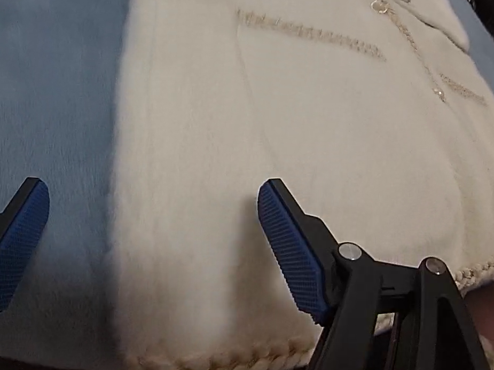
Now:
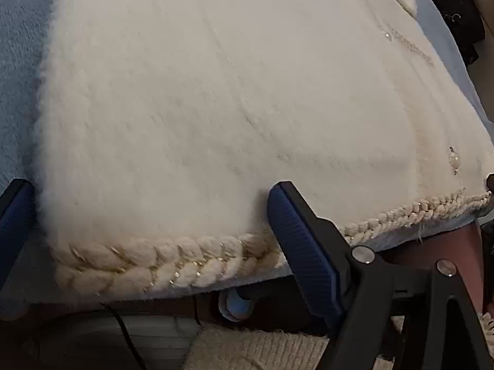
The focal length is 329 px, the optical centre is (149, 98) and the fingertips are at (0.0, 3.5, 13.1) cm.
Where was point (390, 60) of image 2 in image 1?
[443, 127]
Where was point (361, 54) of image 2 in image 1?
[412, 123]
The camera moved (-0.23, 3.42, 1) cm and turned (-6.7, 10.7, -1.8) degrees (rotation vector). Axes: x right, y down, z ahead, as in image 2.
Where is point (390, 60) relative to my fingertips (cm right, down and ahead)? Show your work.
Match in image 1: (443, 127)
Lens distortion: too large to triangulate
Estimated depth ~ 22.2 cm
Right of the camera ~ 20.3 cm
Down from the camera ~ -3.2 cm
From the fingertips = (right, down, depth) - fingertips = (20.3, -3.2, 22.2) - (0.0, 3.5, 13.1) = (20.3, -6.7, 9.1) cm
Between the fingers? no
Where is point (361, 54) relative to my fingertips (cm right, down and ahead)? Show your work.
Match in image 1: (412, 123)
Lens distortion: too large to triangulate
Estimated depth ~ 20.2 cm
Right of the camera ~ 15.5 cm
Down from the camera ~ -3.2 cm
From the fingertips = (right, down, depth) - fingertips = (15.5, -3.2, 20.2) - (0.0, 3.5, 13.1) = (15.5, -6.7, 7.1) cm
Between the fingers? no
